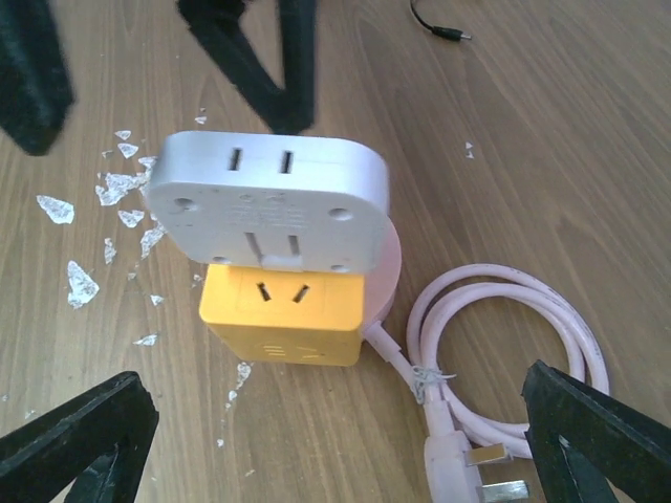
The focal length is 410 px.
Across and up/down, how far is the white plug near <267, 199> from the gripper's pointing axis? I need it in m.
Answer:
Left: 0.018 m, up: 0.038 m
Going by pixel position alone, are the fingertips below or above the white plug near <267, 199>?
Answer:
Below
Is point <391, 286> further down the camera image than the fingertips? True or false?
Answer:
False
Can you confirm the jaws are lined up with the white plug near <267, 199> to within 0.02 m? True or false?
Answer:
False
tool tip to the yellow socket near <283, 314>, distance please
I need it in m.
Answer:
Approx. 0.054 m
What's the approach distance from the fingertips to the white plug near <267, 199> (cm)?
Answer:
Approx. 2.7 cm
